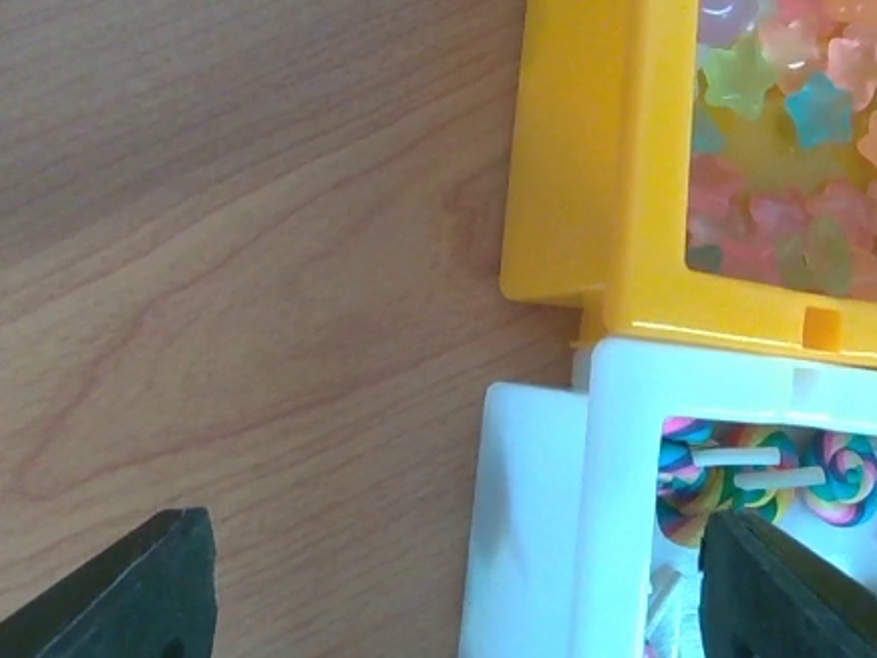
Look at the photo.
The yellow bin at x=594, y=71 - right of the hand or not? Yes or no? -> yes
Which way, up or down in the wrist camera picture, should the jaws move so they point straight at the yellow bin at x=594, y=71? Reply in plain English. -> It's up.
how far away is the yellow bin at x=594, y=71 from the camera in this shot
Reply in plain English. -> Depth: 14.2 centimetres.
